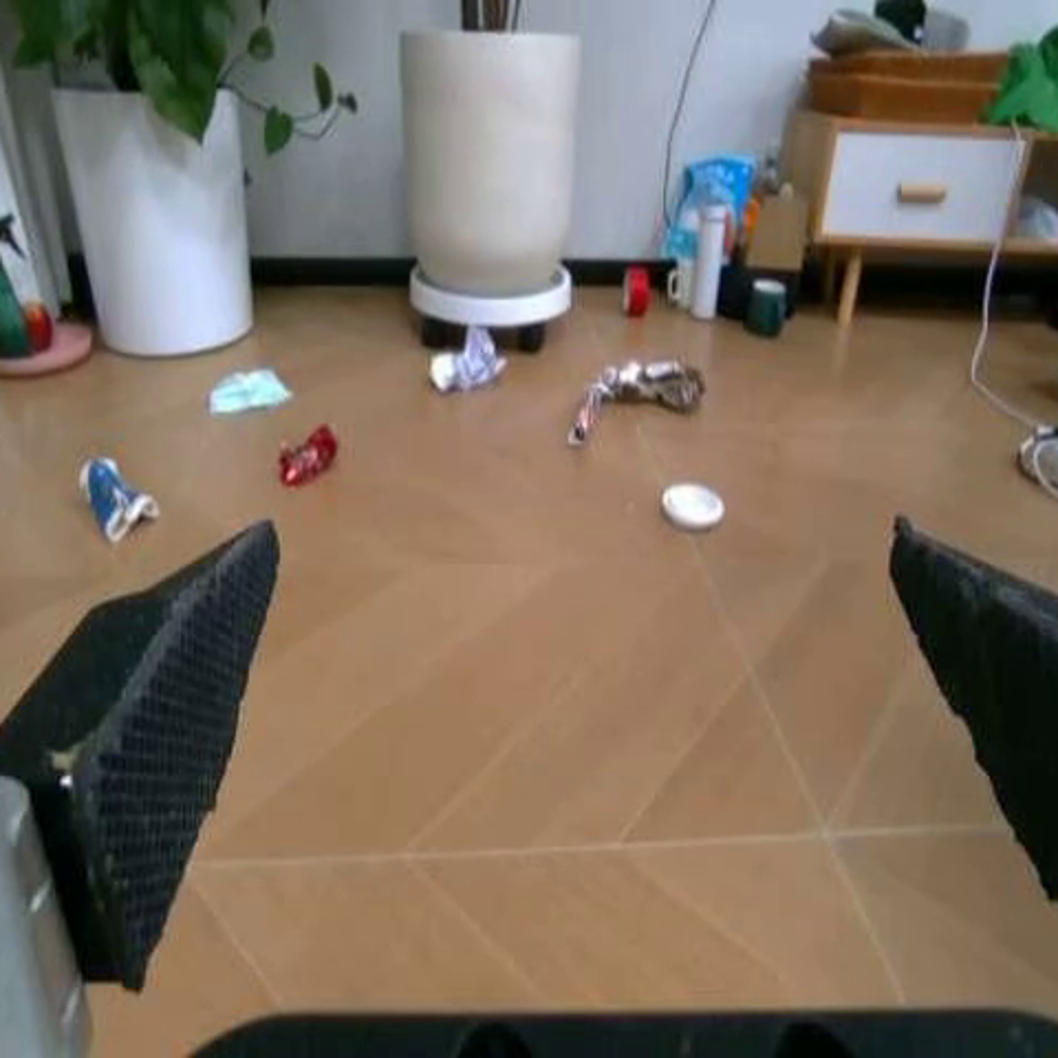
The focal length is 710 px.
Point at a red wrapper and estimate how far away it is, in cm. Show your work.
Pixel: (300, 463)
Edge pixels: (281, 472), (336, 441)
Span in the image = √((336 − 281)² + (472 − 441)²) = 63 px
True span ≈ 9.8 cm
Depth = focal length × true span / span in the image = 710 × 9.8 / 63 = 110.4 cm
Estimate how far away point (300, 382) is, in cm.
151.0
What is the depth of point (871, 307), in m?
2.04
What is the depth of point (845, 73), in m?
1.76
